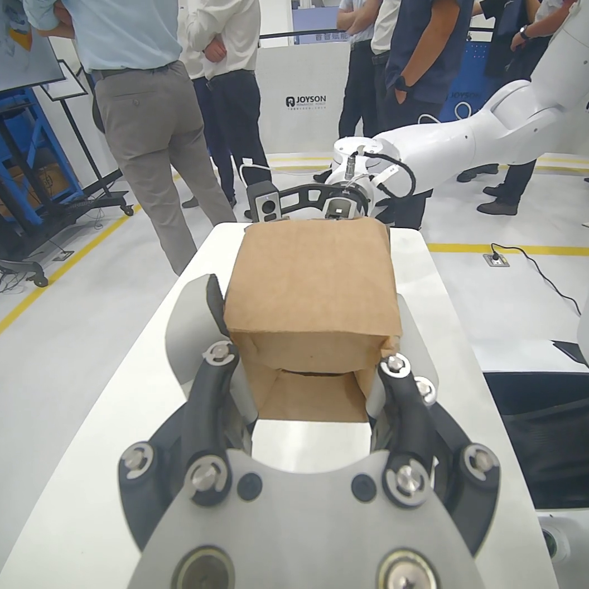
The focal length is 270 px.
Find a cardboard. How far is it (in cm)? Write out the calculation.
Pixel: (312, 315)
Opposite edges: (226, 323), (399, 318)
Apparent span = √((399 − 226)² + (323 − 318)²) = 173 px
Actual span ≈ 6.4 cm
Distance from the camera = focal length × actual span / apparent span = 270 × 6.4 / 173 = 10.0 cm
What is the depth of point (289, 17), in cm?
310.4
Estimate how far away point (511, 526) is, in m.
0.270
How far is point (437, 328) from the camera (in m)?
0.491
